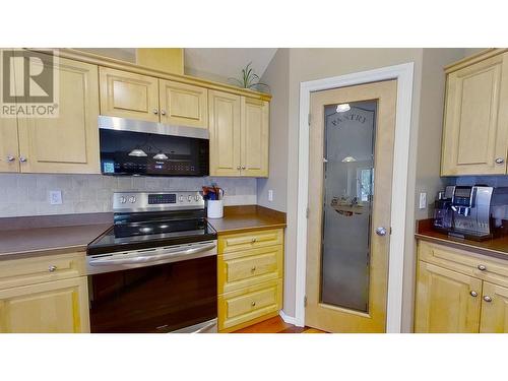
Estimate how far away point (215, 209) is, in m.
2.092
